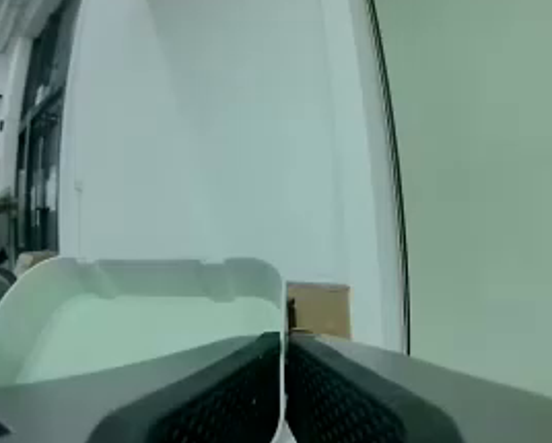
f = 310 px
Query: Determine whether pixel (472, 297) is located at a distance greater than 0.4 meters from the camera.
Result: Yep
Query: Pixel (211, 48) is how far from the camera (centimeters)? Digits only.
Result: 122.3
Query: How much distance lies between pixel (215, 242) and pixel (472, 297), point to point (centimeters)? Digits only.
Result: 92.3
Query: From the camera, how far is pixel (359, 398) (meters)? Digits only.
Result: 0.080
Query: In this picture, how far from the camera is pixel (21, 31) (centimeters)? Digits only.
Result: 423.0
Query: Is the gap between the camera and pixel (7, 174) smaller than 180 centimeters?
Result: Nope
